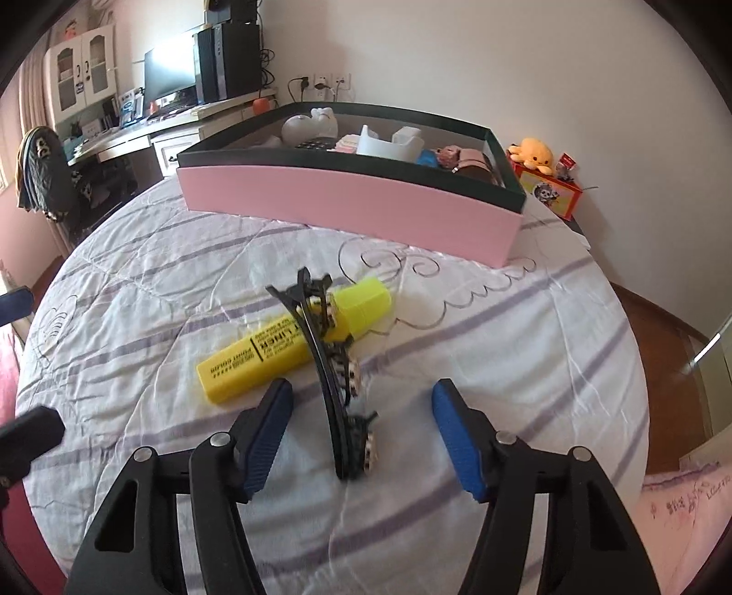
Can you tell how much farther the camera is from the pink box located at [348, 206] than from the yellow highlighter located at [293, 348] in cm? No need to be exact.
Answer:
6 cm behind.
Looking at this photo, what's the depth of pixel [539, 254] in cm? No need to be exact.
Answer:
19 cm, roughly.
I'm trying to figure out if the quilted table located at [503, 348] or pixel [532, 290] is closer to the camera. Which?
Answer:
The quilted table located at [503, 348] is nearer the lens.
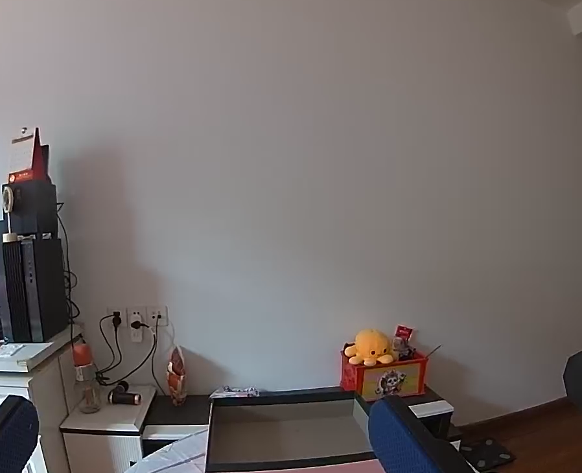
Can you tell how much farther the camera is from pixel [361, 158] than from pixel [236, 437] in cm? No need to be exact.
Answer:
109 cm behind.
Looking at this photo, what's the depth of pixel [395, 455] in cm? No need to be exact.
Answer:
10 cm, roughly.
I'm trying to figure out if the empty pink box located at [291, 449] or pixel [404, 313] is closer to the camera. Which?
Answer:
The empty pink box located at [291, 449] is nearer the lens.
